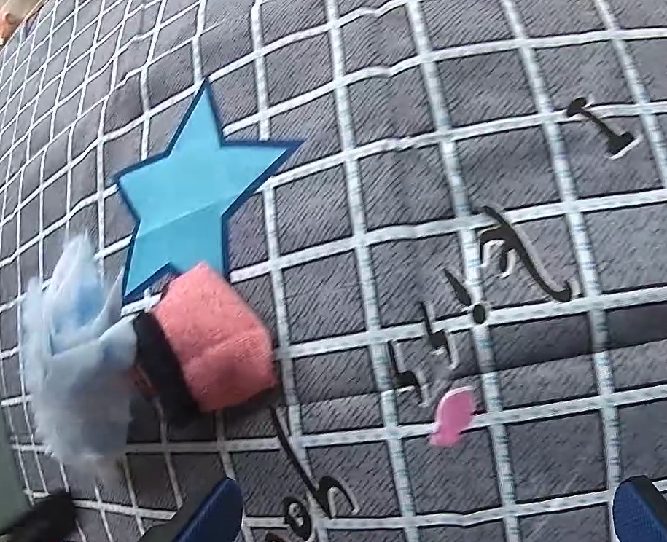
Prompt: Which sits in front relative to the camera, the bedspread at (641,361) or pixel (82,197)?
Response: The bedspread at (641,361)

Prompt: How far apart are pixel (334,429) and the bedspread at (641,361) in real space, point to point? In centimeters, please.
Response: 12.6 cm

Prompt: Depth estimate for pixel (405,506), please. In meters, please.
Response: 0.163 m

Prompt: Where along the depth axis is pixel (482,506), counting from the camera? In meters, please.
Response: 0.150 m

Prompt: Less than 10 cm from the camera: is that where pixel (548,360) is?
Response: No

